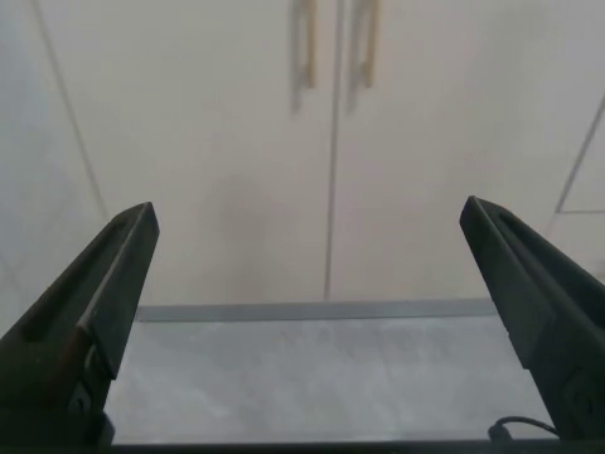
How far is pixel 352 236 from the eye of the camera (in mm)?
751

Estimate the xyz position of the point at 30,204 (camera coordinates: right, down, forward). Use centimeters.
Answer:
(-38.7, -3.2, 56.1)

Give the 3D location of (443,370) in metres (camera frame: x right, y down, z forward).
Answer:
(0.286, 0.294, 0.853)

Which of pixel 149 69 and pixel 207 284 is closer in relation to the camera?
pixel 149 69

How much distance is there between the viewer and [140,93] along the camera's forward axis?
0.584 meters

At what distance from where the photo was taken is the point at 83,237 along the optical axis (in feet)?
2.254

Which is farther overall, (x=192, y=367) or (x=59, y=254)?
(x=192, y=367)

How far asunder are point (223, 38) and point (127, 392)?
673 millimetres

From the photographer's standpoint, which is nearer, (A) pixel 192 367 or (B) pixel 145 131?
(B) pixel 145 131

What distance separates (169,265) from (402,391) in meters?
0.516

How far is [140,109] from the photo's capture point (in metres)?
0.596

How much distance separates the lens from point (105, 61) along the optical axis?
0.556m

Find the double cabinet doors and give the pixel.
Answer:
(334, 76)

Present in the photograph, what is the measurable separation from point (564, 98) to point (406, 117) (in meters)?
0.231

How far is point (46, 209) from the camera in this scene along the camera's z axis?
0.591 m

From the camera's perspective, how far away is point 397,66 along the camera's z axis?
0.581 m

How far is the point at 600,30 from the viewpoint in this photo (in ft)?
1.874

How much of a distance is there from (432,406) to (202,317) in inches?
19.98
